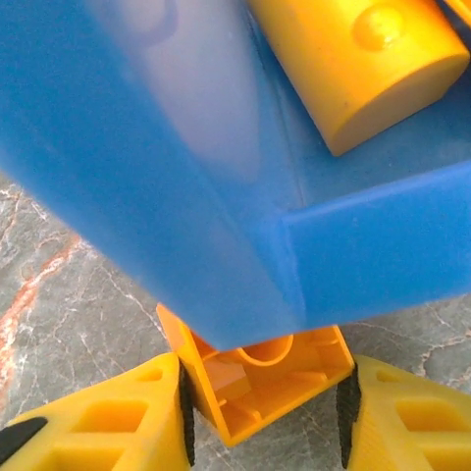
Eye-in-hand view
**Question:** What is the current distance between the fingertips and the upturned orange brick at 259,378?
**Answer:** 0.3 centimetres

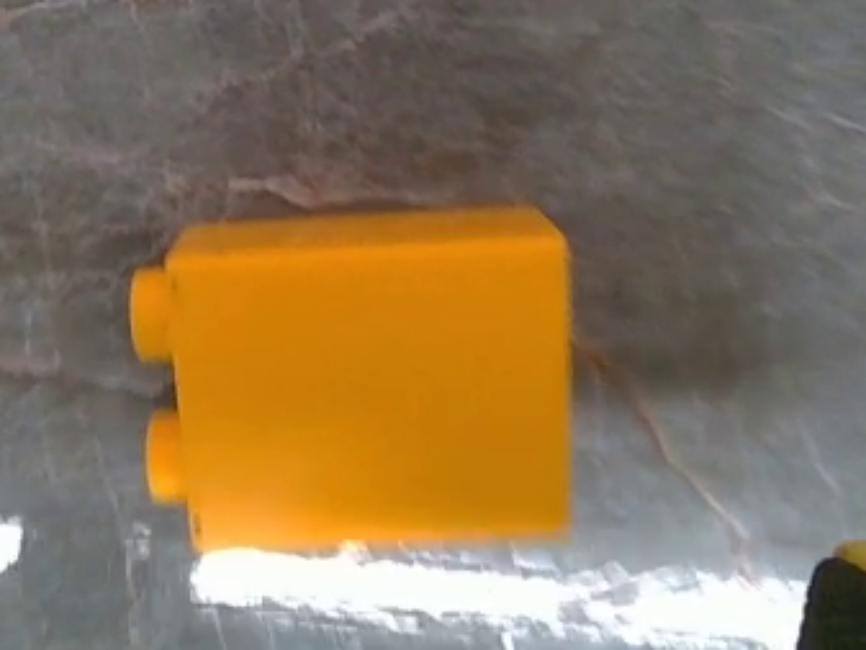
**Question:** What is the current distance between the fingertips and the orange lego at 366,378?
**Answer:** 2.0 centimetres

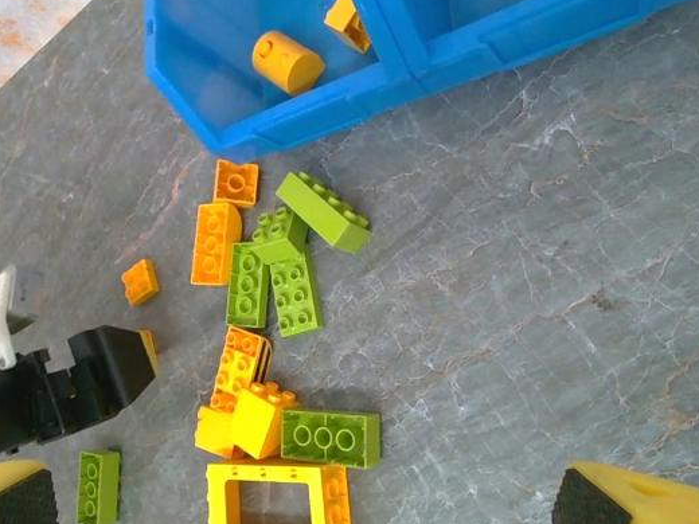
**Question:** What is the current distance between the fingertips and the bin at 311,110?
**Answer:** 27.8 centimetres

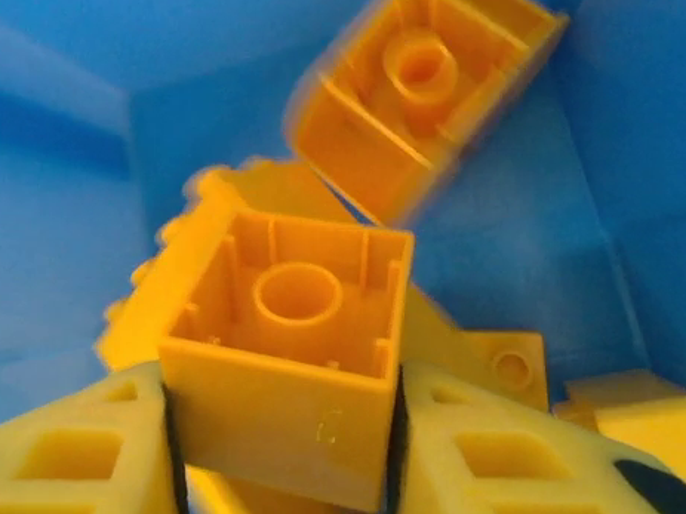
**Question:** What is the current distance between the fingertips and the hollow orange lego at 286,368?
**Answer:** 2.5 centimetres

